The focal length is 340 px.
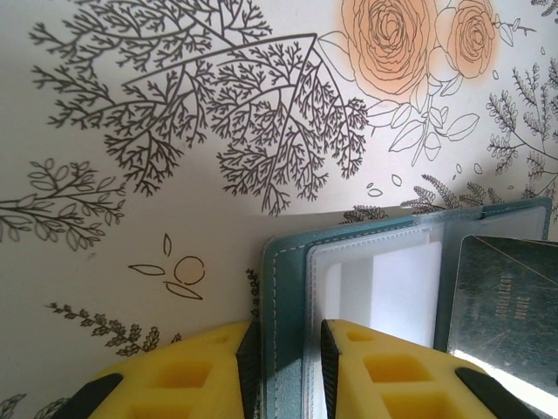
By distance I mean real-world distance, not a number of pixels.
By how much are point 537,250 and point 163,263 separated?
111 millimetres

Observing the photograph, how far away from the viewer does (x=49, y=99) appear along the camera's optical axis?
0.06 metres

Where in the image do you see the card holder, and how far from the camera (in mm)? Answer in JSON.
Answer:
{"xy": [277, 300], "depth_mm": 87}

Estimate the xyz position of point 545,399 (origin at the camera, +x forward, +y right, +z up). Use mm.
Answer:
(104, 81, -58)

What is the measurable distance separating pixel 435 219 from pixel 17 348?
0.395 ft

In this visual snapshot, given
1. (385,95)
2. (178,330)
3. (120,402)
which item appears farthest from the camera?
(385,95)

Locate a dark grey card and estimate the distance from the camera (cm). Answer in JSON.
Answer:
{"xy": [506, 305], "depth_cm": 11.1}

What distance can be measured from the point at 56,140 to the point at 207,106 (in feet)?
0.10

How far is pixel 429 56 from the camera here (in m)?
0.11

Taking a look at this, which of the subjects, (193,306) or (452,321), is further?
(452,321)

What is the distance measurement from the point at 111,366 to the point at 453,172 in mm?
125

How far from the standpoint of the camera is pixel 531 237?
159 mm

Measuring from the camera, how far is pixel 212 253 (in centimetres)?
8.3

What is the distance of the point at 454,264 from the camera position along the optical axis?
0.13 m

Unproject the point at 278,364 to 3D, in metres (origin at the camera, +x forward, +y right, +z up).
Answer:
(0.090, -0.001, -0.041)

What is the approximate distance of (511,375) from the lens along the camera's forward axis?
11.2 cm

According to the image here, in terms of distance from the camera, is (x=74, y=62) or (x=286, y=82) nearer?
(x=74, y=62)

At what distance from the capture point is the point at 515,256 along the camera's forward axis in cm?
10.9

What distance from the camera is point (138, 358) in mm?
71
